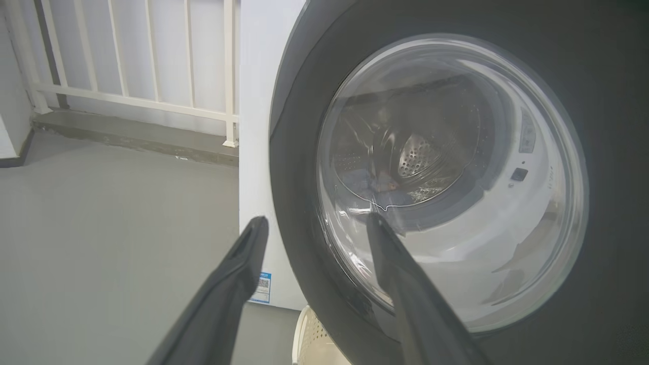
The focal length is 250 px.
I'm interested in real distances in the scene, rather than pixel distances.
Q: How much distance lies between the point at (91,74) and the point at (470,47), point to point?
A: That's roughly 138.7cm.
Q: How much distance lies between the point at (98,291) and the point at (99,274), point to point?
A: That's roughly 5.7cm.
Q: How much distance lies between the point at (522,34) and the point at (367,136), point to point?
A: That's roughly 23.3cm.
Q: From the camera, how far is the point at (99,274)?
A: That's 57.9cm.
Q: the point at (98,291) further from lens than the point at (522,34)
A: yes
Q: Need to know the nearer one: the point at (91,74) or the point at (367,136).
A: The point at (367,136) is in front.
Q: Camera distance of the point at (445,29)?
A: 28.7cm, roughly.
Q: Tell me the distance from the viewpoint to the point at (470,47).
A: The point at (470,47) sits about 31.2cm away.
